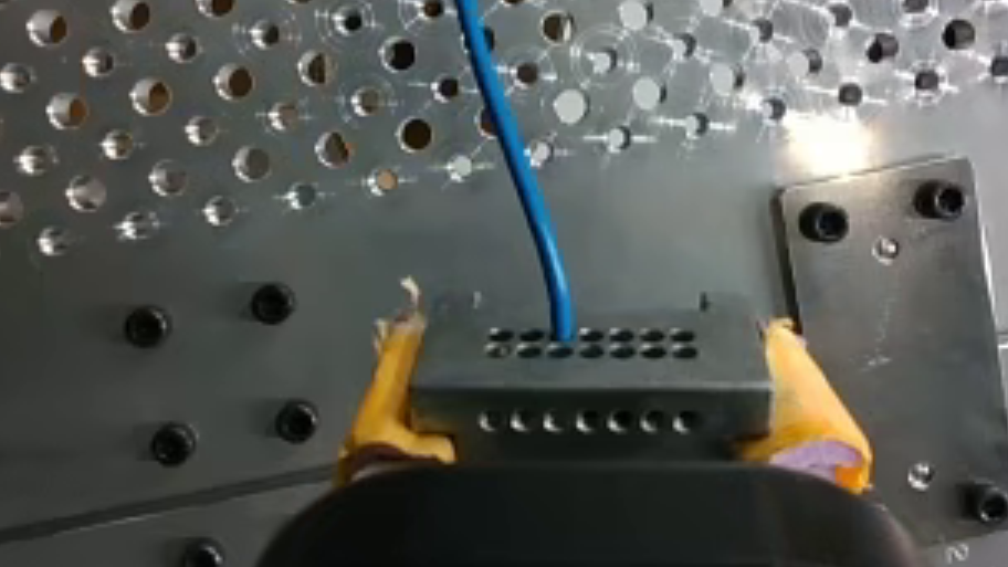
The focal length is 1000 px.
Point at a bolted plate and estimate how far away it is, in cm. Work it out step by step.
Position in the image: (906, 346)
Opposite edges: (872, 174), (928, 541)
Apparent size = √((928 - 872)² + (541 - 174)²) = 371 px
Physical size ≈ 9.8 cm
Distance = focal length × physical size / apparent size = 1000 × 9.8 / 371 = 26.4 cm
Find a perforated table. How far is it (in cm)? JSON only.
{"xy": [67, 97], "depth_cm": 24.2}
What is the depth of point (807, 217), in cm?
25.3
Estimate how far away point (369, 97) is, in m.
0.246
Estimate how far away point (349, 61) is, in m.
0.245
